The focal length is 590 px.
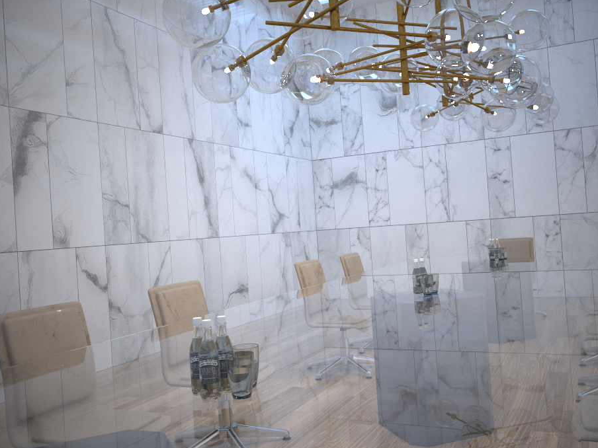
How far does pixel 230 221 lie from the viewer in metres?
8.02

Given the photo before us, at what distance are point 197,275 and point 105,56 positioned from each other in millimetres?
2756

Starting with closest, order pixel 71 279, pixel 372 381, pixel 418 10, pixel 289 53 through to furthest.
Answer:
pixel 372 381 → pixel 289 53 → pixel 71 279 → pixel 418 10

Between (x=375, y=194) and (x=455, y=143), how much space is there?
5.14 feet

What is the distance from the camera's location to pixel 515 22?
4044mm

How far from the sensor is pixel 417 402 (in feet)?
4.69

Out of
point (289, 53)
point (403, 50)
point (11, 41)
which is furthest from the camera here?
point (11, 41)

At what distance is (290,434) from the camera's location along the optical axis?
1.27 metres

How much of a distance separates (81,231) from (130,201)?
0.75 m

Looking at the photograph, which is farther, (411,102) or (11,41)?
(411,102)

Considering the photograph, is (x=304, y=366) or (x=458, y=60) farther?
(x=458, y=60)

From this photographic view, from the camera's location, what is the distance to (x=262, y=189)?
885cm

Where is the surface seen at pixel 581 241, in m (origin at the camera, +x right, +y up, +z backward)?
(4.14, -0.26, -8.49)

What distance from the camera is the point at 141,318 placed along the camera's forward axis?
6.37 metres

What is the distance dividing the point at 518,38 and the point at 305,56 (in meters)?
1.77

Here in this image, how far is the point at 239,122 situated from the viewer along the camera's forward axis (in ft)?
27.5

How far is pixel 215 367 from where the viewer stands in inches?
62.0

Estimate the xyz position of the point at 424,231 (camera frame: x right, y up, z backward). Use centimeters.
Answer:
(205, -12, -955)

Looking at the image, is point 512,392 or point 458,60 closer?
point 512,392

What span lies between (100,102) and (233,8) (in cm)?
322

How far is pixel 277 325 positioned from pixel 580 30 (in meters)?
7.80

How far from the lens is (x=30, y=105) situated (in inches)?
208

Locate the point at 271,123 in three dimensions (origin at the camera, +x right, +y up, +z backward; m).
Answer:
(-0.43, 1.57, -9.22)
